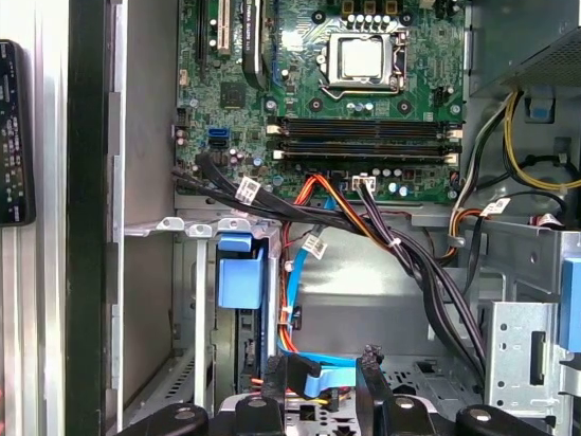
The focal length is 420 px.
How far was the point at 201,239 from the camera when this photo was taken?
22.6cm

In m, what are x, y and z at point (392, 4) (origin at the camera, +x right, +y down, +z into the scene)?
(0.086, -0.181, 0.347)

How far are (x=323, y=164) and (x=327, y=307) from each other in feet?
0.42

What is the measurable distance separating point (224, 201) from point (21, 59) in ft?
0.79

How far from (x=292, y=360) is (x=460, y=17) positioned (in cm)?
32.0

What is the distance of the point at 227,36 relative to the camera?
0.34m

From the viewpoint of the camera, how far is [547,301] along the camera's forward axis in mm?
222

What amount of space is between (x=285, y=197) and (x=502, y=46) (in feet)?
0.66

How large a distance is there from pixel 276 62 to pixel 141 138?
0.456 ft

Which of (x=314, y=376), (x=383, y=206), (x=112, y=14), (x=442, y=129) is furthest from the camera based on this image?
(x=383, y=206)

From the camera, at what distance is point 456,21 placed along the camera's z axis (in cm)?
34.8

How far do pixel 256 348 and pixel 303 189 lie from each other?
13.4 cm

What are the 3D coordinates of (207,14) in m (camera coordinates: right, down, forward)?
(-0.070, -0.173, 0.351)

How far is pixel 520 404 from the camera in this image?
8.49 inches

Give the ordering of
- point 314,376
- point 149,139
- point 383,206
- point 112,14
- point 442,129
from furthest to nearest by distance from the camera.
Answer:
point 383,206, point 442,129, point 149,139, point 112,14, point 314,376

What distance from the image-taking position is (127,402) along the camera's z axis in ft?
0.86

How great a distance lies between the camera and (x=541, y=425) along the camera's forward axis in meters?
0.23

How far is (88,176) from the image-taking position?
0.677 feet

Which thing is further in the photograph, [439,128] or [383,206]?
[383,206]

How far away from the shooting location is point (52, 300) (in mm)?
393

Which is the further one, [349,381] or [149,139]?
[149,139]

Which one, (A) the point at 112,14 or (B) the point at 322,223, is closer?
(A) the point at 112,14

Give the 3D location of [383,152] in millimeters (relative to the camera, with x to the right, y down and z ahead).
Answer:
(77, -54, 342)
